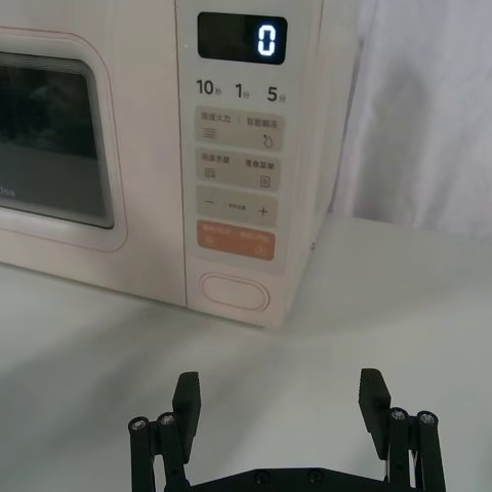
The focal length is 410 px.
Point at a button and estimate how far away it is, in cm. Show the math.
Pixel: (233, 290)
Edges: (199, 287), (269, 298)
Span in pixels = √((269 - 199)² + (298 - 287)²) = 71 px
Physical span ≈ 5.7 cm
Depth = focal length · physical span / span in pixels = 410 · 5.7 / 71 = 32.9 cm
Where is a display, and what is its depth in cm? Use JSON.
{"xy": [242, 38], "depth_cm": 22.6}
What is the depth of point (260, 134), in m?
0.250
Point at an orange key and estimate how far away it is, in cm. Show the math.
Pixel: (236, 241)
Edges: (197, 232), (275, 247)
Span in pixels = √((275 - 197)² + (247 - 232)²) = 79 px
Physical span ≈ 5.8 cm
Depth = focal length · physical span / span in pixels = 410 · 5.8 / 79 = 30.1 cm
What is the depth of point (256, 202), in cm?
27.3
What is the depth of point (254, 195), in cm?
27.1
